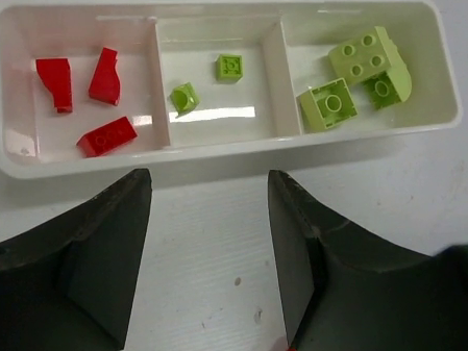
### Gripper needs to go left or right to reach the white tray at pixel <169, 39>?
Left

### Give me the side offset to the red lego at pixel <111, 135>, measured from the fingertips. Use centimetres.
7.0cm to the left

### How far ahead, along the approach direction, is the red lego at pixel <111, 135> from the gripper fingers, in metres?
0.080m

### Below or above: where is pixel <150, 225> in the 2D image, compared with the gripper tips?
Below

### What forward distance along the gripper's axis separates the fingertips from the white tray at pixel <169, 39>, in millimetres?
145mm

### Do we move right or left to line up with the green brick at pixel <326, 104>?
Right

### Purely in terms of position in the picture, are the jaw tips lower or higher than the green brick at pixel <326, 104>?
Lower

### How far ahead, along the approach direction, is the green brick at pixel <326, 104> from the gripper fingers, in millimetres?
123mm

